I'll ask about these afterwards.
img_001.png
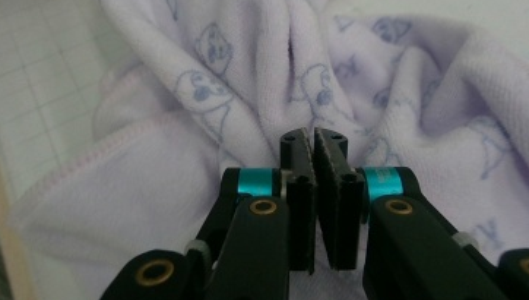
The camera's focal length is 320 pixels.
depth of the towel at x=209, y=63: 16 cm.
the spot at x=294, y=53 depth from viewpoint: 15 cm.
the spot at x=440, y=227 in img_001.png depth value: 6 cm.
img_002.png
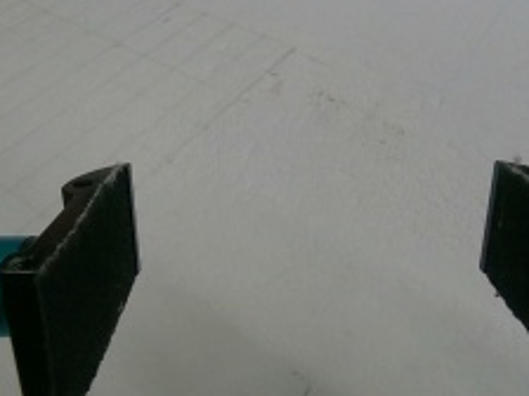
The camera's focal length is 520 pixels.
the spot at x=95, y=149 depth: 21 cm.
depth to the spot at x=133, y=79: 24 cm.
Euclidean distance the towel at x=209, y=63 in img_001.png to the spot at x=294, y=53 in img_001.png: 4 cm.
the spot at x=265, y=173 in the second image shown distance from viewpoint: 20 cm.
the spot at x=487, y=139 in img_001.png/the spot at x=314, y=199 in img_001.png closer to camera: The spot at x=314, y=199 in img_001.png.
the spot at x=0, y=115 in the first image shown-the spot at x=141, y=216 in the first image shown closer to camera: The spot at x=141, y=216 in the first image shown.
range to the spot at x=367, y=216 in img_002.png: 19 cm.
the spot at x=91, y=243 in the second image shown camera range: 8 cm.
